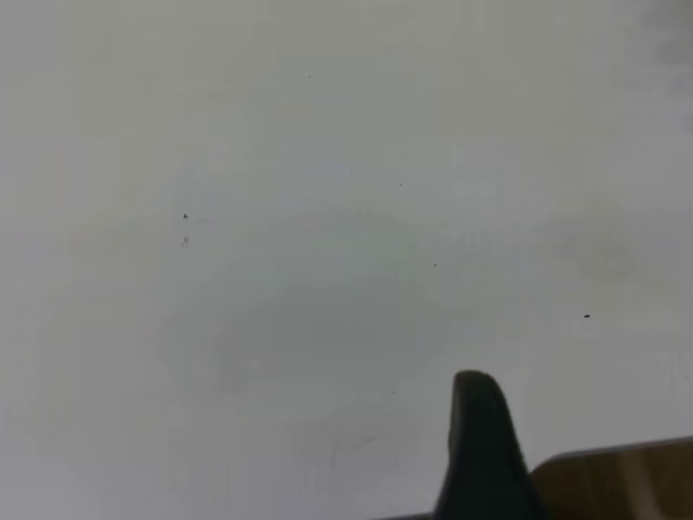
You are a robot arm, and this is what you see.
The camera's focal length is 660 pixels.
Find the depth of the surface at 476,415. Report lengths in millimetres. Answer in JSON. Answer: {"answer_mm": 105}
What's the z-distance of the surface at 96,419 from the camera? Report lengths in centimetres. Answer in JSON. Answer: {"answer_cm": 43.0}
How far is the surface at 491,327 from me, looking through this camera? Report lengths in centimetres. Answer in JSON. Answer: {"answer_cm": 45.4}
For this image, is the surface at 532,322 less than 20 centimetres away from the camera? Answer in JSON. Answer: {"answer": false}
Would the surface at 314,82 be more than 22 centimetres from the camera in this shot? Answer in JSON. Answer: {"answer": true}
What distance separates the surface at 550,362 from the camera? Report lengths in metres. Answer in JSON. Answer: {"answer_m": 0.442}
